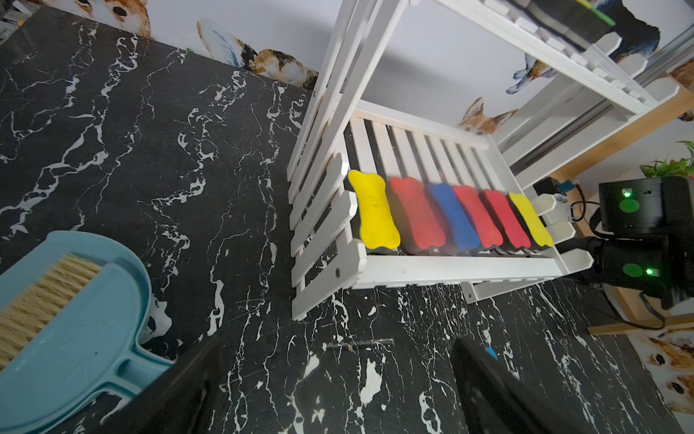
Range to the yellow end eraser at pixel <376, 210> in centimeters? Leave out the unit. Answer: 20.5
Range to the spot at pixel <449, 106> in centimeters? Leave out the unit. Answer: 60.0
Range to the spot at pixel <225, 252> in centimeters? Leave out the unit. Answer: 28.7
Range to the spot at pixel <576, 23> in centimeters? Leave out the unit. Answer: 16.9
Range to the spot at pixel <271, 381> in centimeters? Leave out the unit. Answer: 24.3
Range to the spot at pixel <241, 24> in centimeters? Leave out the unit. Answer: 41.8
